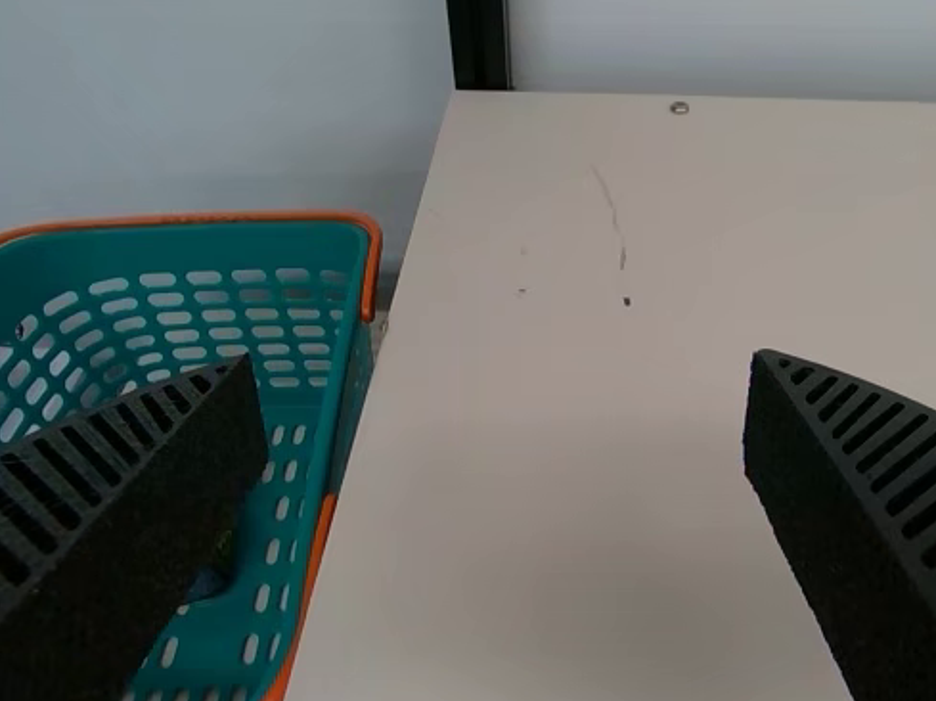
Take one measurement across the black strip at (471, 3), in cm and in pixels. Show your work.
Actual size ≈ 4.0 cm
Opposite edges: (447, 5), (504, 2)
Size in pixels = √((504 − 447)² + (5 − 2)²) = 57 px
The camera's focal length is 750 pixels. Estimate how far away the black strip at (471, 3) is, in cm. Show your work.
Depth = focal length × actual size ÷ size in pixels = 750 × 4.0 ÷ 57 = 52.6 cm
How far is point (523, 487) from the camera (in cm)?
33.2
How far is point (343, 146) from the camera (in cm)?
65.7
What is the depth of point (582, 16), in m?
0.565
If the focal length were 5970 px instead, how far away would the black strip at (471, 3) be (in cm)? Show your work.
Depth = focal length × actual size ÷ size in pixels = 5970 × 4.0 ÷ 57 = 418.9 cm
